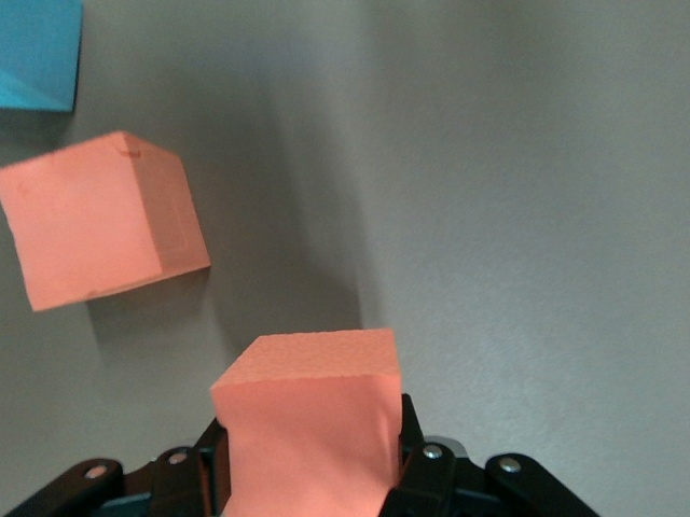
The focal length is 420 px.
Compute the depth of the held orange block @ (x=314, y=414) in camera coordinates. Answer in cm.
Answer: approximately 12.5 cm
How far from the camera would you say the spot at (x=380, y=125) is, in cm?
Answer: approximately 22.3 cm
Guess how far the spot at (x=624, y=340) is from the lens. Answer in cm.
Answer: approximately 22.0 cm
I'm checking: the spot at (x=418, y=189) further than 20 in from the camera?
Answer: no
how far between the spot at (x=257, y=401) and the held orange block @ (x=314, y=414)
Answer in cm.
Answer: approximately 1.8 cm
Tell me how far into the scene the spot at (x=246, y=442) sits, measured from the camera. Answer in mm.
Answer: approximately 126 mm
